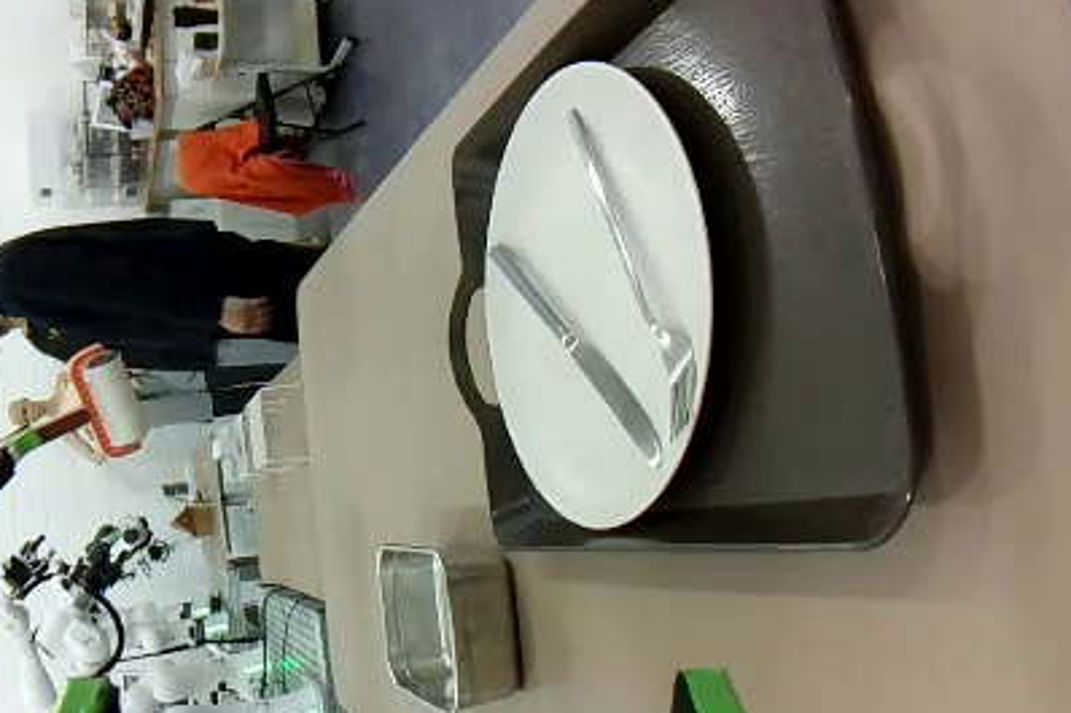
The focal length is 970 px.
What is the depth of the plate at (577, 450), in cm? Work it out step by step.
True size ≈ 25.6 cm
Edge pixels: (598, 63), (598, 528)
Size in pixels = 528 − 63 = 465 px
Distance from the camera = focal length × true size / size in pixels = 970 × 25.6 / 465 = 53.4 cm
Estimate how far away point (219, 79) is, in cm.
393.3
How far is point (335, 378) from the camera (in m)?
1.186
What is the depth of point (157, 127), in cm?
396.7
